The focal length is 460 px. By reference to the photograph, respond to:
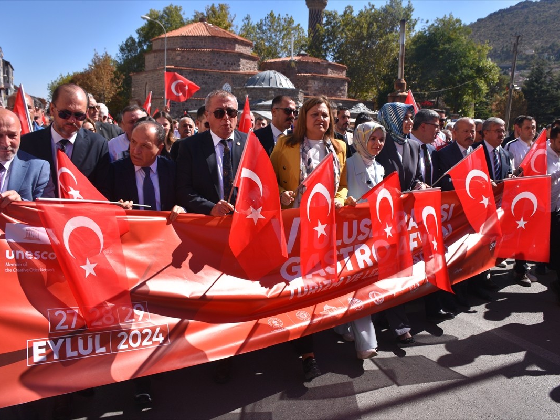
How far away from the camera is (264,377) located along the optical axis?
12.6ft

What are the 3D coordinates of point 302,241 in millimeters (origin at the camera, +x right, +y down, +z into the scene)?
(174, 246, 3648)

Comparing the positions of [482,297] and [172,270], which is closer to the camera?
[172,270]

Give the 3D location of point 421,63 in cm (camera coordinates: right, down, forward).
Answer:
(1901, -1968, 6176)

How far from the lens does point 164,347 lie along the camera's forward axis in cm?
320

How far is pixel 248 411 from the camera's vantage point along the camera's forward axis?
3.33 metres

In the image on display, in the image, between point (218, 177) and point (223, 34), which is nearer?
point (218, 177)

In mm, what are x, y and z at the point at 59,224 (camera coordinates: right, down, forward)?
(-1361, 92, 2880)

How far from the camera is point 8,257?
2860mm

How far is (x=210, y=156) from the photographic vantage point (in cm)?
393

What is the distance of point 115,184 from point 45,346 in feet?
4.43

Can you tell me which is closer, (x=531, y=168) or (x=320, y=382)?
(x=320, y=382)

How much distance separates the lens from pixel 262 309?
3604mm

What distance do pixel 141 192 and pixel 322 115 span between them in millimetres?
1674

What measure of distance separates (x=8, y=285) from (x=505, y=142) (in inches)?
326

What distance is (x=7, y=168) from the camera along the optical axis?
3144 mm

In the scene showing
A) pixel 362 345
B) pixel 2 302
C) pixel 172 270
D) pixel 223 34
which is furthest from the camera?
pixel 223 34

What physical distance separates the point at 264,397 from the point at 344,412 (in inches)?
24.3

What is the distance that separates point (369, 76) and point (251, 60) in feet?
68.3

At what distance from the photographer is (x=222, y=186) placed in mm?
3987

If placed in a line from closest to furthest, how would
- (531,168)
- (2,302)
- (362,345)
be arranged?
(2,302)
(362,345)
(531,168)

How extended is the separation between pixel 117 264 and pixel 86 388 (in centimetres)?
79

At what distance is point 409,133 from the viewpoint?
563cm
